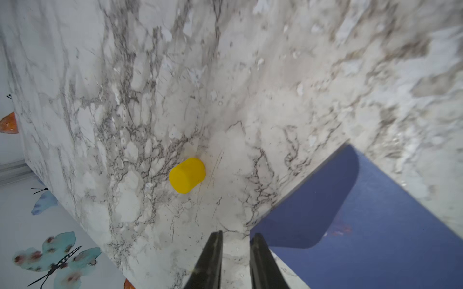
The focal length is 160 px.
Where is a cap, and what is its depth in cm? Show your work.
Position in the image: (187, 174)
Edge pixels: (172, 186), (202, 162)
Size in the image = sqrt((202 - 172)**2 + (186 - 162)**2) = 38 px
True size ~ 3.5 cm
Distance = focal length * true size / size in the image = 160 * 3.5 / 38 = 14.7 cm
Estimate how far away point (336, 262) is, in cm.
13.1
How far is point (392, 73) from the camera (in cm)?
8.8
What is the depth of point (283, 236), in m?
0.15
